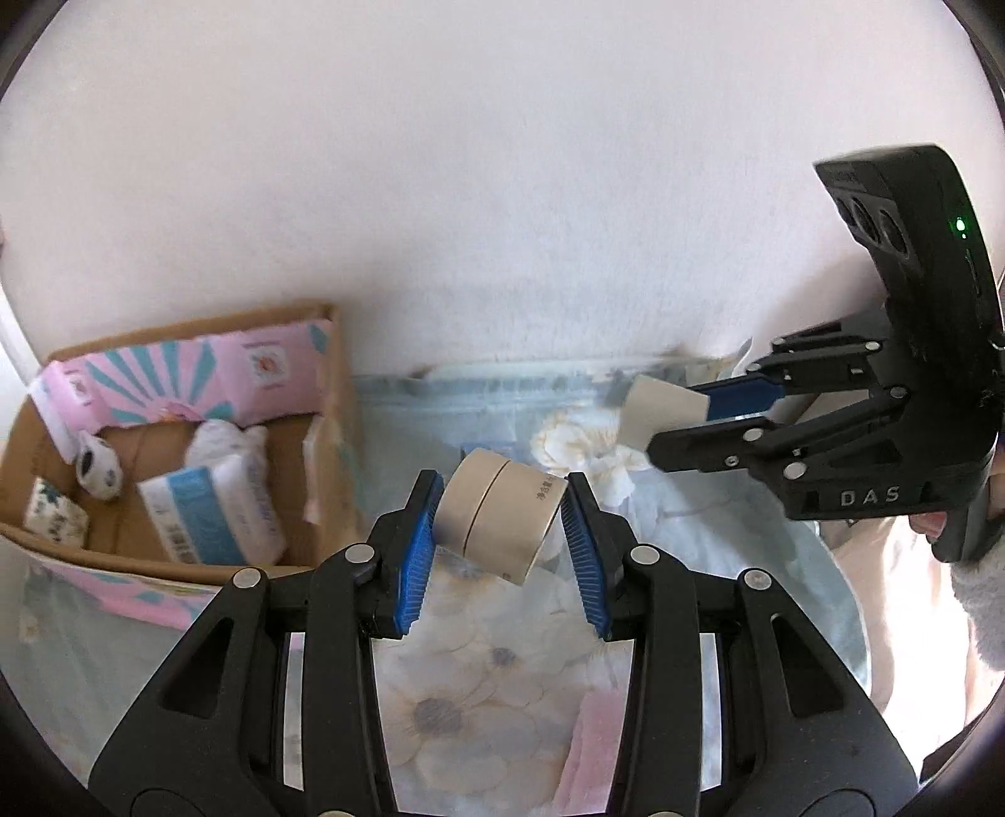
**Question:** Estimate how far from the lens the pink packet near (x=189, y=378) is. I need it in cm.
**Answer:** 18.7cm.

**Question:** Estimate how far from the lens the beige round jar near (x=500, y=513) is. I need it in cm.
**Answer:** 10.2cm.

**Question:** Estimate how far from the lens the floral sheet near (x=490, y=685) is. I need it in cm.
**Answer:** 14.7cm.

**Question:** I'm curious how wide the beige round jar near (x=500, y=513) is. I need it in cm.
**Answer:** 3.0cm.

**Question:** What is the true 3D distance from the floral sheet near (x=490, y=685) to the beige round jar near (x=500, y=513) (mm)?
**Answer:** 113mm.

